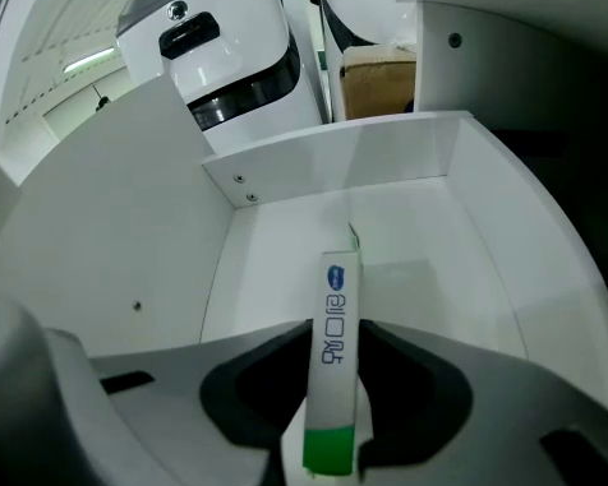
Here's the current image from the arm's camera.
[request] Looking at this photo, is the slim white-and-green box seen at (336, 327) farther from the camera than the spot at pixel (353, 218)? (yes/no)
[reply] No
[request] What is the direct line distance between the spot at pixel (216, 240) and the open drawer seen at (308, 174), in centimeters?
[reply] roughly 13.9 centimeters
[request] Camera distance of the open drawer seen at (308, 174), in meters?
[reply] Roughly 0.214 meters.
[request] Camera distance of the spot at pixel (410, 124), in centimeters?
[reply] Maybe 15.0 centimeters.
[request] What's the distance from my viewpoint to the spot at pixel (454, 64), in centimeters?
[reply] 10.4 centimeters or so.
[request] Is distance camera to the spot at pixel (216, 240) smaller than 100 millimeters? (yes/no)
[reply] No
